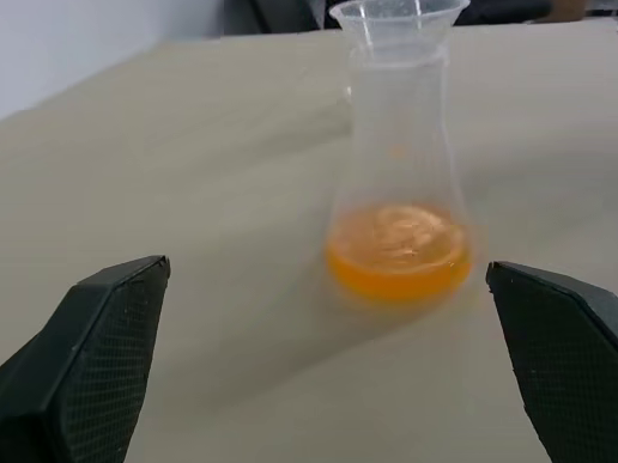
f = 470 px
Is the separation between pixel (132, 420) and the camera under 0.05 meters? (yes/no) No
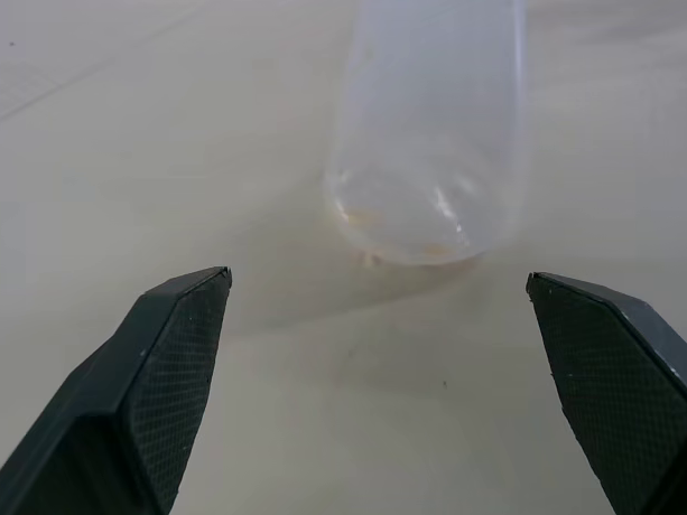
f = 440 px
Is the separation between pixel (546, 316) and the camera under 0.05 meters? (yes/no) No
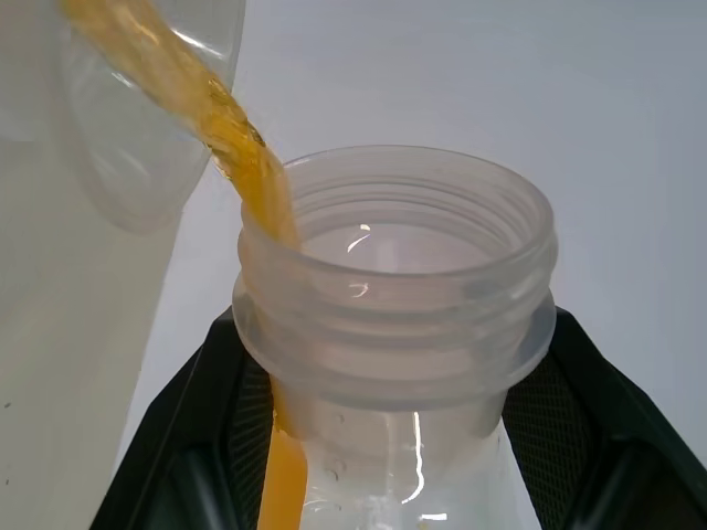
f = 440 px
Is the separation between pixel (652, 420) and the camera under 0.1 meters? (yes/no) Yes
